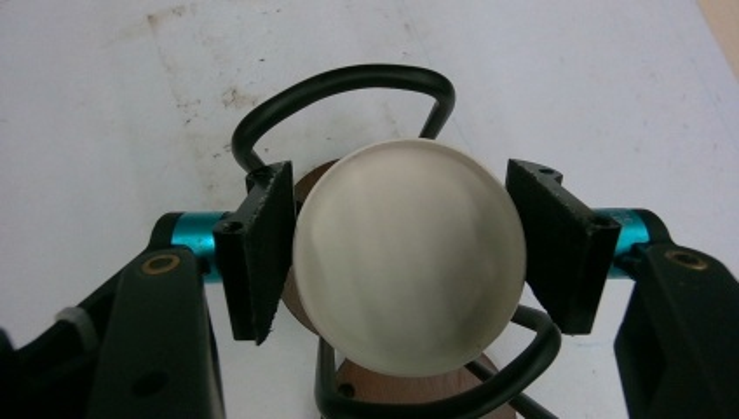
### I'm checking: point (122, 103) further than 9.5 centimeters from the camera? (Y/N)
Y.

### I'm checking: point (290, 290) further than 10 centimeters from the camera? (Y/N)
Y.

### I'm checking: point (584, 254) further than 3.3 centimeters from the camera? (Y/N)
Y.

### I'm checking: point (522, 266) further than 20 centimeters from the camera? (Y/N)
N.

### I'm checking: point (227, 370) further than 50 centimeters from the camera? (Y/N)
N.

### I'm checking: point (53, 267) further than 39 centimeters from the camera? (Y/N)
N.

